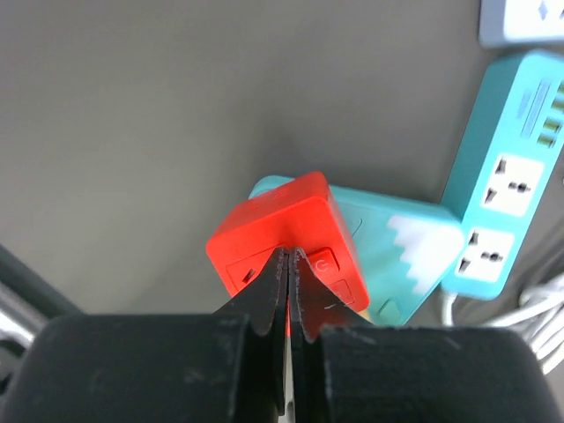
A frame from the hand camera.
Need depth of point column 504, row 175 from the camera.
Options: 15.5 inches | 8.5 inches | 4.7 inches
8.5 inches
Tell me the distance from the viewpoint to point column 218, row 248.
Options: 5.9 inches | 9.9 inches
5.9 inches
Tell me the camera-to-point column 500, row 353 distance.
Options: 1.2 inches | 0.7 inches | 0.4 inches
1.2 inches
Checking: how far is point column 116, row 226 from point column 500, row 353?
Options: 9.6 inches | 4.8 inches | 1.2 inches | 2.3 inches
9.6 inches
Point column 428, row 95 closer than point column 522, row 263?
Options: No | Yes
Yes
